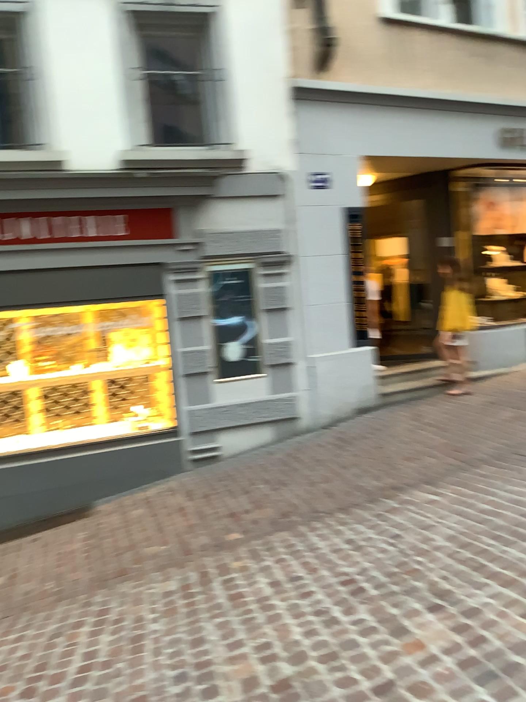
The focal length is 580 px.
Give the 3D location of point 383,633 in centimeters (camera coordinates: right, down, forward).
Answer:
(52, 124, 250)

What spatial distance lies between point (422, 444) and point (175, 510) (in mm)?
2107

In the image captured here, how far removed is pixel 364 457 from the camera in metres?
4.76

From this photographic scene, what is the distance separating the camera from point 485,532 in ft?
10.5

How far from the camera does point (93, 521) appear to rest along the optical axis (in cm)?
446

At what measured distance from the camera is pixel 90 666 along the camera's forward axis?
8.95 feet

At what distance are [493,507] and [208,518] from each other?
1921mm

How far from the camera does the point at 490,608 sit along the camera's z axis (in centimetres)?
254

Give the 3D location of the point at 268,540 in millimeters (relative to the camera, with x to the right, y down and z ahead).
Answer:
(43, 1254, 3721)

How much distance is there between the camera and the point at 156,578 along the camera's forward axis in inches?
139

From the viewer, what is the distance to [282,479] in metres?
4.62

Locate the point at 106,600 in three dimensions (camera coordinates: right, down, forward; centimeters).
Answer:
(-90, 149, 340)

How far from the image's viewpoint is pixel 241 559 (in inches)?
138

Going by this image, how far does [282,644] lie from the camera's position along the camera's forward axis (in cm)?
256

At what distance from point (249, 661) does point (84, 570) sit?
5.75 feet
